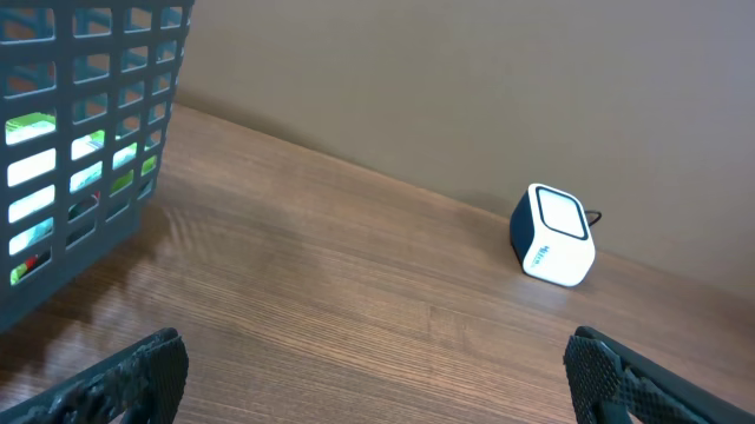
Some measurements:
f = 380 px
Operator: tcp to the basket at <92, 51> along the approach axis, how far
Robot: 0.137 m.
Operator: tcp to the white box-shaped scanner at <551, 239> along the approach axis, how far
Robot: 0.349 m.
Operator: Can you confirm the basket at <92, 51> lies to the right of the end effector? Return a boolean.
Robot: False
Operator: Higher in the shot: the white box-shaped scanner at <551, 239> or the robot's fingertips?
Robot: The white box-shaped scanner at <551, 239>.
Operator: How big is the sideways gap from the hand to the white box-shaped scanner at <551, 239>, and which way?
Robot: 0.218 m to the right.
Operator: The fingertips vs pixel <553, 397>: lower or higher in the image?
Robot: Higher.
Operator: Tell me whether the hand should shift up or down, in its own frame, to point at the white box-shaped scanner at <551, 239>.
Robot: Down.
